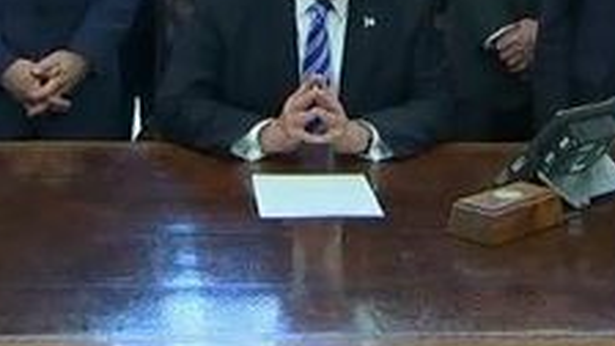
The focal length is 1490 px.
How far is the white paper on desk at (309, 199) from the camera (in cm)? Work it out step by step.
Endpoints: (253, 196), (376, 196)
True span ≈ 22.8 cm
Span in the image = 376 - 253 = 123 px
Depth = focal length * true span / span in the image = 1490 * 22.8 / 123 = 276.2 cm
